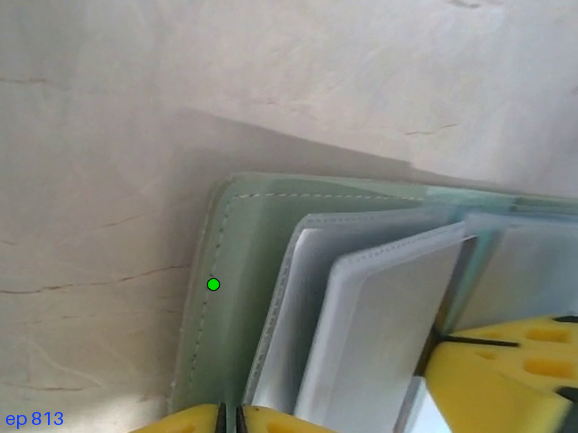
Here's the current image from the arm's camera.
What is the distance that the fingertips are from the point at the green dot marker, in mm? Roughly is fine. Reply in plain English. roughly 30 millimetres
